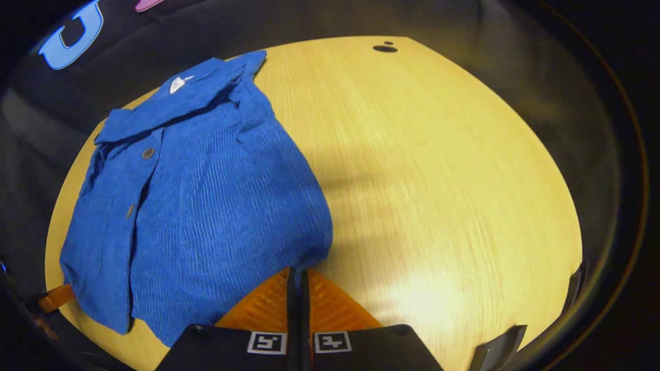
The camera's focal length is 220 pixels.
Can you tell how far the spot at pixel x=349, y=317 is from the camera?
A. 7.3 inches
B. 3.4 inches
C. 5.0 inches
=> B. 3.4 inches
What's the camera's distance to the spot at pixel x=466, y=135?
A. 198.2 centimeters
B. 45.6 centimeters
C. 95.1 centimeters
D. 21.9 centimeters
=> D. 21.9 centimeters
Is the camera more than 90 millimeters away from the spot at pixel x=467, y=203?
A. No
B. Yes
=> B. Yes
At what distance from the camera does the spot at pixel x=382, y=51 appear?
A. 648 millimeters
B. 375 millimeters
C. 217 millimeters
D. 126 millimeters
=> B. 375 millimeters
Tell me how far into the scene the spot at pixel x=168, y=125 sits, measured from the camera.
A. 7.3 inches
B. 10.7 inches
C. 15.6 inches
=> B. 10.7 inches
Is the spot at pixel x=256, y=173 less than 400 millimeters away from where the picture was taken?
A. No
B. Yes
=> B. Yes
